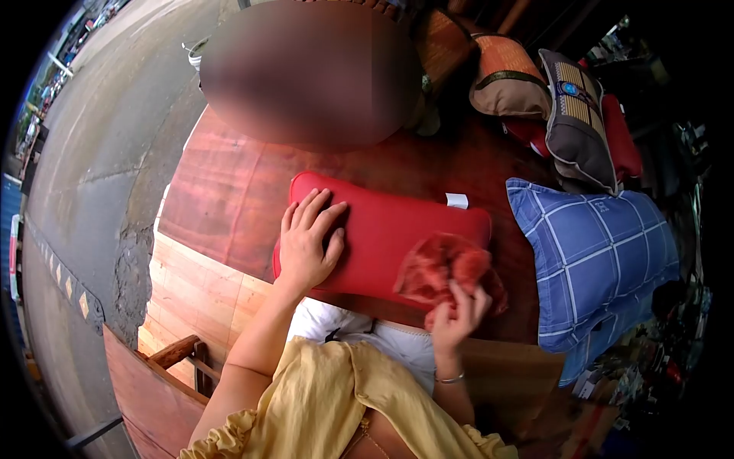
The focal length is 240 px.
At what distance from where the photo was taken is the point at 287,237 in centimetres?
33.6

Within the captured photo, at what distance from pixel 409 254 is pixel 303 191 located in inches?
7.60

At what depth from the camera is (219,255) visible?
442mm

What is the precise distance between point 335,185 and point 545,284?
0.463m

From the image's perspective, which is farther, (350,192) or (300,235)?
(350,192)

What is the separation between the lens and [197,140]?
1.497 ft

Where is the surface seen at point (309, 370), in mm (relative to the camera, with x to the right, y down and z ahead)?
(-67, 183, 267)

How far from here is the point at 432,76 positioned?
358mm

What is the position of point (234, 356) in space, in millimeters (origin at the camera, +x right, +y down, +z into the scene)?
(-210, 206, 310)

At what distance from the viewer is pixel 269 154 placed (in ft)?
1.529

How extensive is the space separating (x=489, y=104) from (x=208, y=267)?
1.072 m

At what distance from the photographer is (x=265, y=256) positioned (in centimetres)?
45.0

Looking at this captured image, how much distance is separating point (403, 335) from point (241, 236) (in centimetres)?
40.3

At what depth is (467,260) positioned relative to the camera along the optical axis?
0.305 metres

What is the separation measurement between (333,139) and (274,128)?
0.146 meters

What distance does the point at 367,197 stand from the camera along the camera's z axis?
36.2 centimetres

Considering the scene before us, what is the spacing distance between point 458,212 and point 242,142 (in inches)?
19.03

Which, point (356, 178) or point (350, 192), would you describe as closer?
point (350, 192)

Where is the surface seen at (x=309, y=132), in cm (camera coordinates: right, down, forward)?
(-11.0, -21.5, 47.0)

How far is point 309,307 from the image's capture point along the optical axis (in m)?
0.488
